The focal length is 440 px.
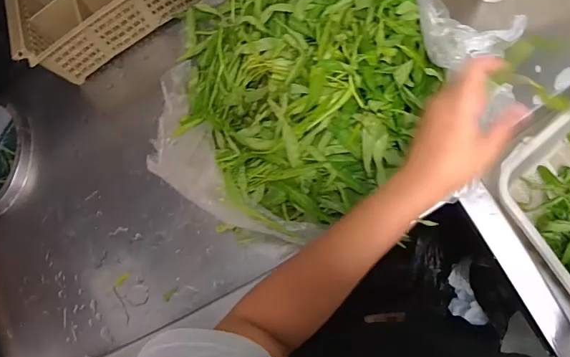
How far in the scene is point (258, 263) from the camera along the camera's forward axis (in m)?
0.57

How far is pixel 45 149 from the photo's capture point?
68.7 centimetres

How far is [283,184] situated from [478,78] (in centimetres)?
24.1

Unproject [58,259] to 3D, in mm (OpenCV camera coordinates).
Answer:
(-363, 136, 629)

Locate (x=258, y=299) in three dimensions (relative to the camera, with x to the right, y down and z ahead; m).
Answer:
(-0.027, 0.110, 0.393)

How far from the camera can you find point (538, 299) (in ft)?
1.54

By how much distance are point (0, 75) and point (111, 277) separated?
0.47 m

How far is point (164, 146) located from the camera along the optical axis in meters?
0.57

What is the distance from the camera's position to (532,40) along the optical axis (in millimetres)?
586

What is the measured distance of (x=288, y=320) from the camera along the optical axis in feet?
1.28

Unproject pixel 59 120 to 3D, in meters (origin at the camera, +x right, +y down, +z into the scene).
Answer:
(-0.392, -0.086, 0.686)

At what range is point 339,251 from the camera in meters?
0.39

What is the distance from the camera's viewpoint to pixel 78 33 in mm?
588

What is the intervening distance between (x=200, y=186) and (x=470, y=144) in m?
0.32

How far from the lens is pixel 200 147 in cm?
54.9
